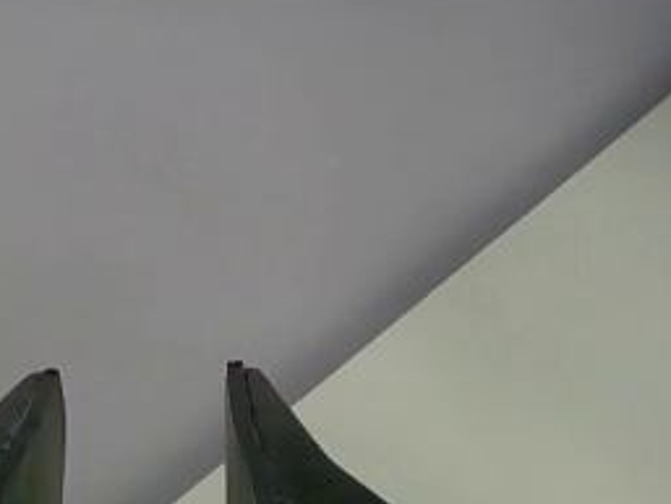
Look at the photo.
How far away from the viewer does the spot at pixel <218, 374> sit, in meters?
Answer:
Around 0.679 meters
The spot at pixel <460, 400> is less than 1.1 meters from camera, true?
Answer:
Yes
